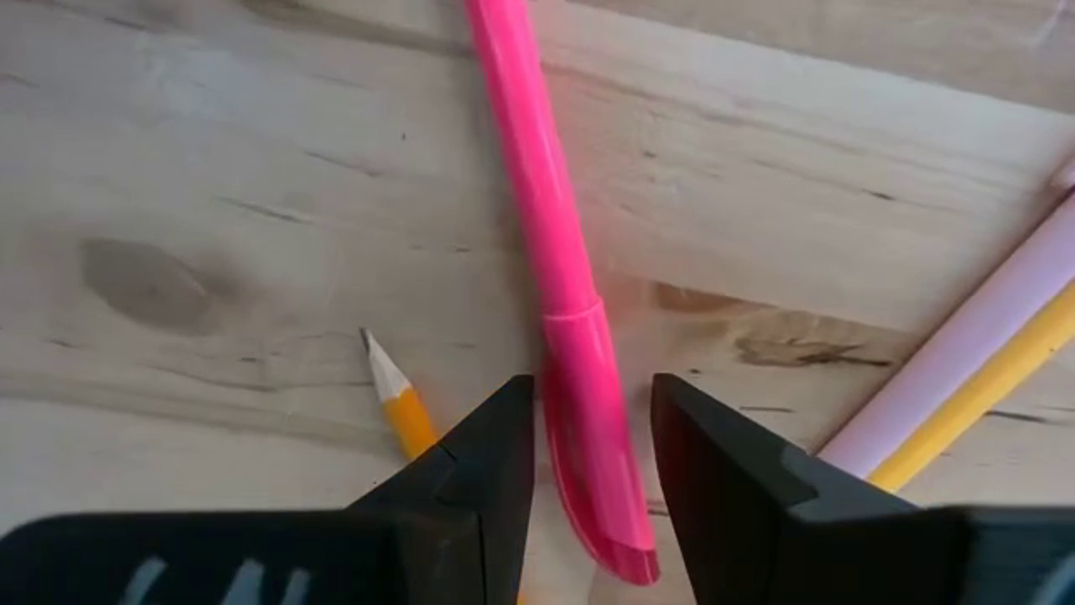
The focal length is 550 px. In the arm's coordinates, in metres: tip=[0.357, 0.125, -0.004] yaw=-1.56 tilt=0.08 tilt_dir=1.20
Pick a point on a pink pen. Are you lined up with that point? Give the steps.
Pink pen: pixel (595, 468)
Where the gripper would land: (599, 395)
Gap right in the picture: about 0.000 m
Gap up in the picture: about -0.015 m
Picture right, in the arm's axes = (cos(yaw), sin(yaw)) = (cos(-1.56), sin(-1.56)) = (0.011, -1.000)
Picture up, in the arm's axes = (-sin(yaw), cos(yaw)) = (1.000, 0.011)
Move = gap right * picture right + gap up * picture up = 0.000 * (0.011, -1.000) + (-0.015) * (1.000, 0.011) = (-0.015, 0.000) m
Target = tip + move = (0.357, 0.125) + (-0.015, 0.000) = (0.342, 0.125) m
Length of the move = sqrt((-0.015)^2 + 0.000^2) = 0.015 m
Lined up (within 0.02 m)? 0.015 < 0.02, so yes
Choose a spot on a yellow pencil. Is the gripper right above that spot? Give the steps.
Yellow pencil: pixel (1047, 333)
Where the gripper would land: (599, 395)
Gap right in the picture: about 0.085 m
Gap up in the picture: about 0.013 m
Picture right, in the arm's axes = (cos(yaw), sin(yaw)) = (cos(-1.56), sin(-1.56)) = (0.011, -1.000)
Picture up, in the arm's axes = (-sin(yaw), cos(yaw)) = (1.000, 0.011)
Move = gap right * picture right + gap up * picture up = 0.085 * (0.011, -1.000) + 0.013 * (1.000, 0.011) = (0.014, -0.085) m
Target = tip + move = (0.357, 0.125) + (0.014, -0.085) = (0.371, 0.040) m
Length of the move = sqrt(0.014^2 + (-0.085)^2) = 0.086 m
Lined up (within 0.02 m)? 0.086 >= 0.02, so no
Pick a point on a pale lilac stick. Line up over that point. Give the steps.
Pale lilac stick: pixel (1035, 274)
Where the gripper would land: (599, 395)
Gap right in the picture: about 0.080 m
Gap up in the picture: about 0.025 m
Picture right, in the arm's axes = (cos(yaw), sin(yaw)) = (cos(-1.56), sin(-1.56)) = (0.011, -1.000)
Picture up, in the arm's axes = (-sin(yaw), cos(yaw)) = (1.000, 0.011)
Move = gap right * picture right + gap up * picture up = 0.080 * (0.011, -1.000) + 0.025 * (1.000, 0.011) = (0.026, -0.080) m
Target = tip + move = (0.357, 0.125) + (0.026, -0.080) = (0.383, 0.045) m
Length of the move = sqrt(0.026^2 + (-0.080)^2) = 0.084 m
Already lined up (within 0.02 m)? 0.084 >= 0.02, so no
